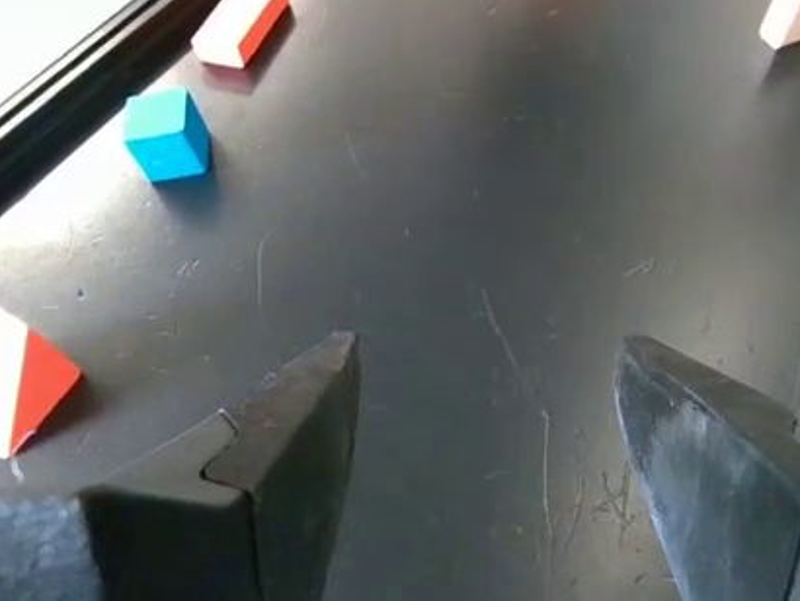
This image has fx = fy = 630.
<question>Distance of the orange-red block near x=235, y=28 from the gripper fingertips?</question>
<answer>The gap from the gripper tips to the orange-red block near x=235, y=28 is around 30.3 cm.</answer>
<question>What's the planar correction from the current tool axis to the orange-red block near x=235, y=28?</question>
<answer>Aligning the claw with the orange-red block near x=235, y=28 in the end effector's frame takes 12.2 cm to the left and 5.5 cm up.</answer>
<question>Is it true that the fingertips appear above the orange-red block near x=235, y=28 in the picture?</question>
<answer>No.</answer>
